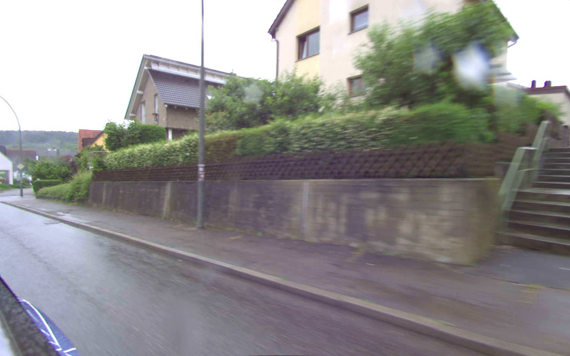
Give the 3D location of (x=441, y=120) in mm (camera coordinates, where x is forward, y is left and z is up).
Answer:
(4880, -2642, 904)

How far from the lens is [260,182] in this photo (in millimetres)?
7434

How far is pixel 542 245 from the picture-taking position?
197 inches

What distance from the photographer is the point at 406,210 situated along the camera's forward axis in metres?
4.99

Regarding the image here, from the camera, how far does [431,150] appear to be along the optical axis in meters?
4.86

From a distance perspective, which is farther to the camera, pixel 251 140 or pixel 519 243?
pixel 251 140

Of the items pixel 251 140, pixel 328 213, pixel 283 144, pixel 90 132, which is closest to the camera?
pixel 328 213

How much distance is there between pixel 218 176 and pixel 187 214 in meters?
1.86

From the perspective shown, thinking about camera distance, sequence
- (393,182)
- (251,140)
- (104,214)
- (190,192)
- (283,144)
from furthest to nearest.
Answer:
(104,214) → (190,192) → (251,140) → (283,144) → (393,182)

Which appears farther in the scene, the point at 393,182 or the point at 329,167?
the point at 329,167

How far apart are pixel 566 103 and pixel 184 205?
12356 millimetres

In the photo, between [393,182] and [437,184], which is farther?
[393,182]

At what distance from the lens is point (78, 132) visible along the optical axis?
1882 inches

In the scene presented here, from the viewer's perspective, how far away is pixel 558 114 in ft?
30.4

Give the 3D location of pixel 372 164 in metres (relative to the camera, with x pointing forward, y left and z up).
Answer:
(5.79, -1.79, 0.23)

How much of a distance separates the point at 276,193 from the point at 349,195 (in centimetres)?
185

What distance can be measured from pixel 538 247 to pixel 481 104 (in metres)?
2.58

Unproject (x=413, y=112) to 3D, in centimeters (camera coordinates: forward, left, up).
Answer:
(542, -244, 115)

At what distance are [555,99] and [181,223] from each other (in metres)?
12.8

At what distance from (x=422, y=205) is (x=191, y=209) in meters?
6.67

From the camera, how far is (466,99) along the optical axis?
5.51 meters

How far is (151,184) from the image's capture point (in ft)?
36.0

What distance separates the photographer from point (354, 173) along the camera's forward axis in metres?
5.75
